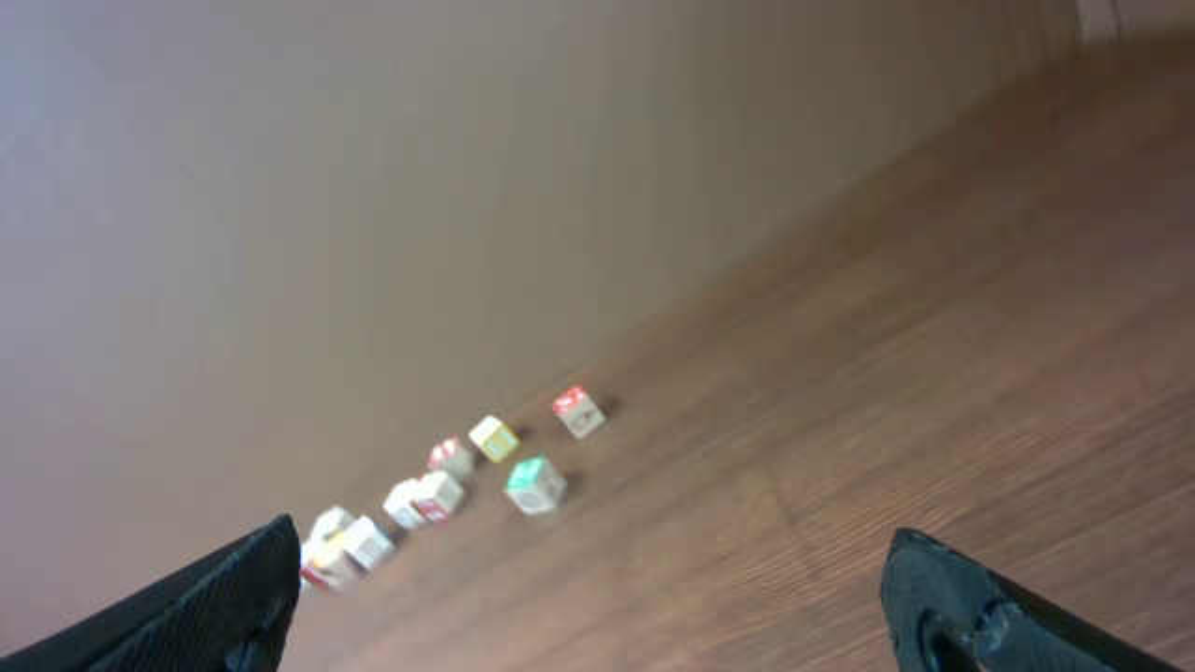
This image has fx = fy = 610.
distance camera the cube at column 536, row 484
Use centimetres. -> 45.0 centimetres
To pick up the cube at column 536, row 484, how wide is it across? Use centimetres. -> 4.4 centimetres
